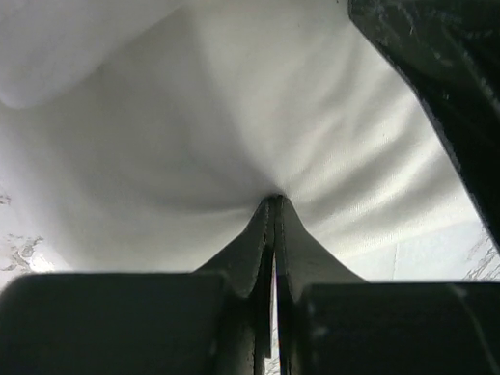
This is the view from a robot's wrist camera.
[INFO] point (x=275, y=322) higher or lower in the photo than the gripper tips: lower
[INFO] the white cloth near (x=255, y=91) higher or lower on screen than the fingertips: higher
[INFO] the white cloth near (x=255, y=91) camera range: 114 mm
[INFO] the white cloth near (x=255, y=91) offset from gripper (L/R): 5 mm to the left
